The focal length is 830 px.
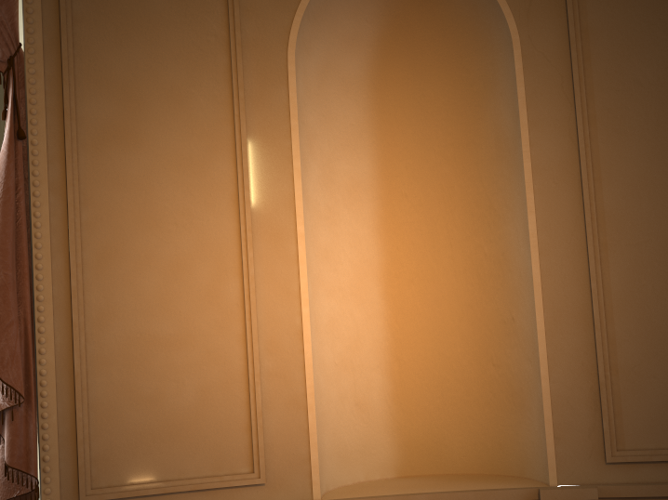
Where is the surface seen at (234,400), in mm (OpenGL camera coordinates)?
(-387, -587, -3185)

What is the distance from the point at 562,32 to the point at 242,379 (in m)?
1.90

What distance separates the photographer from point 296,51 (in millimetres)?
3496

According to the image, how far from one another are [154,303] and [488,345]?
146 centimetres

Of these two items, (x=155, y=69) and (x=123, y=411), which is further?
(x=155, y=69)

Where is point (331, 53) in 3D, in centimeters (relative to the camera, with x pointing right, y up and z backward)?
(-1, 89, -379)

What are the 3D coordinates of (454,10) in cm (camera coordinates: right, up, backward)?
(53, 106, -374)

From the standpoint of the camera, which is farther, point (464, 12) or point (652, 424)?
point (464, 12)

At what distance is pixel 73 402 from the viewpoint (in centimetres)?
299

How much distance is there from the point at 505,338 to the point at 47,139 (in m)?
2.03

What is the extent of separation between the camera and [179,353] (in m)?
3.15

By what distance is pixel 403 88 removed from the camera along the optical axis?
3.91 m

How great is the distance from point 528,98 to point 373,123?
77cm

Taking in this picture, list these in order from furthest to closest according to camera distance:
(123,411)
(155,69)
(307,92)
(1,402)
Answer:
(307,92)
(155,69)
(123,411)
(1,402)

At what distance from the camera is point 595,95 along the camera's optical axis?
3.36 metres

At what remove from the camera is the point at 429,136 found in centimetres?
386

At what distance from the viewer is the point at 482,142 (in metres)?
3.71

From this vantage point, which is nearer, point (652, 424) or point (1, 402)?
point (1, 402)

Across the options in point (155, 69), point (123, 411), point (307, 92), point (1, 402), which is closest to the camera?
point (1, 402)

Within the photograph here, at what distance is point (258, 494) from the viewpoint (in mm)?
3153

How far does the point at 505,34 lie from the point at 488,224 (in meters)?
0.80

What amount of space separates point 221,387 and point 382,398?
2.78 feet

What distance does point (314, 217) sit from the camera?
3.57 m
